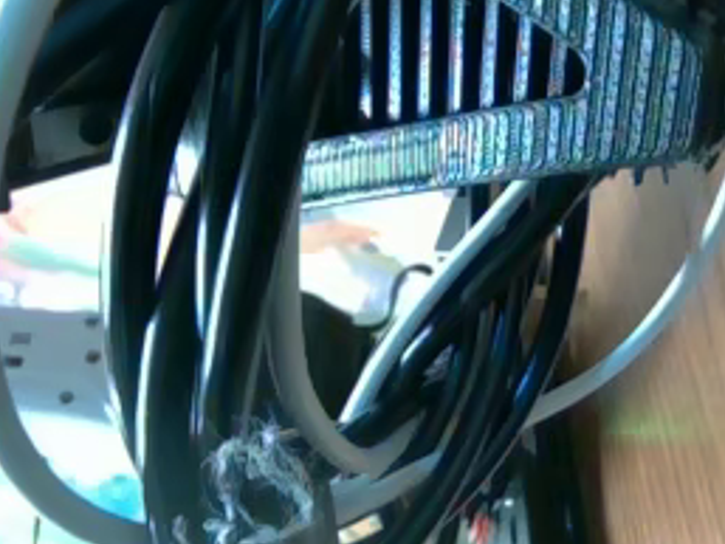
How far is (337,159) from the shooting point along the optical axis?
0.130 meters

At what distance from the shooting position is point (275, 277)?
0.354 ft

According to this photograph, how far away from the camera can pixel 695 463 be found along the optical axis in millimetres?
309

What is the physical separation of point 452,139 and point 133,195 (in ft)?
0.127

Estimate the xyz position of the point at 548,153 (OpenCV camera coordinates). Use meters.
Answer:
(0.023, -0.014, 0.110)

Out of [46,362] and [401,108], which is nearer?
[401,108]

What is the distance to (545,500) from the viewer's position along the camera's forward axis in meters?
0.387

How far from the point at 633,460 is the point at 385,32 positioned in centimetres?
27.9

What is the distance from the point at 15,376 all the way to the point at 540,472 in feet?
0.716

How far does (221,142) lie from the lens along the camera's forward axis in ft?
0.357

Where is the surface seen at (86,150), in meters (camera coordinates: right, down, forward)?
(-0.041, -0.019, 0.148)

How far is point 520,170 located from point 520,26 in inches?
0.71

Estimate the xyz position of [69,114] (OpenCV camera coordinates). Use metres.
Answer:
(-0.042, -0.024, 0.144)

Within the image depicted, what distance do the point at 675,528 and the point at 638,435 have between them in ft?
0.159

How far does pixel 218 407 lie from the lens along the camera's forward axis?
0.110m

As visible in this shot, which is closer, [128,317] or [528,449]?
[128,317]

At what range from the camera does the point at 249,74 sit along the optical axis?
106mm

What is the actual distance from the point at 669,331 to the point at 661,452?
1.84 inches

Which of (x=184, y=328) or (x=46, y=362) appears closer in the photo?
(x=184, y=328)

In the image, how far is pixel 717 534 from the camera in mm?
286

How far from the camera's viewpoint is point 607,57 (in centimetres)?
10.1
